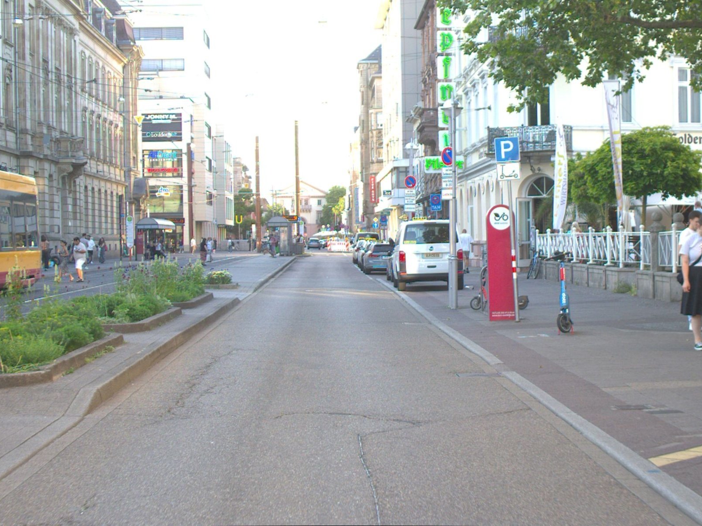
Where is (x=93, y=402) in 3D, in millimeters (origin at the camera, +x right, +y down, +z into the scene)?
(-2303, 1241, 13422)

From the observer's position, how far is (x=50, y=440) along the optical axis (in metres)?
11.5

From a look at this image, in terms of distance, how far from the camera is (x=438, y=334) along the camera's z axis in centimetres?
2498

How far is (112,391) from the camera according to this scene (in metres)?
14.0

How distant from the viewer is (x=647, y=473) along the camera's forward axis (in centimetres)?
995

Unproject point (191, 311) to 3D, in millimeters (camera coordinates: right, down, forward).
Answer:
(-2808, 851, 26389)

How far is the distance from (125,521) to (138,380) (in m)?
7.37

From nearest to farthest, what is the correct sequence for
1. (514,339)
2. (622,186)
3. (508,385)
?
1. (508,385)
2. (514,339)
3. (622,186)

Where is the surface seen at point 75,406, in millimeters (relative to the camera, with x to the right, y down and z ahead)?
(-2423, 1258, 13206)

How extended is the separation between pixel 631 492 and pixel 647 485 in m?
0.21

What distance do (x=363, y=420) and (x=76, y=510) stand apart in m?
4.53

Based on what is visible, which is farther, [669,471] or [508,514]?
[669,471]

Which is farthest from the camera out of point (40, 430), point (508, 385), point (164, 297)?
point (164, 297)

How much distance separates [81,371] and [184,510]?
265 inches

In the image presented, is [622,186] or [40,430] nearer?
[40,430]

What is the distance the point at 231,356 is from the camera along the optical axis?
783 inches

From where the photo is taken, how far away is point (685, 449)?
10970mm

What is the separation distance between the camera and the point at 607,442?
1149cm

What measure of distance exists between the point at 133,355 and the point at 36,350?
8.70 feet

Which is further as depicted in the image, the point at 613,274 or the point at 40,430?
the point at 613,274

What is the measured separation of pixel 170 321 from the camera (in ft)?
75.9

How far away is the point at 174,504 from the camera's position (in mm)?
8860

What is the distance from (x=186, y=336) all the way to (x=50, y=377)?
24.6 ft
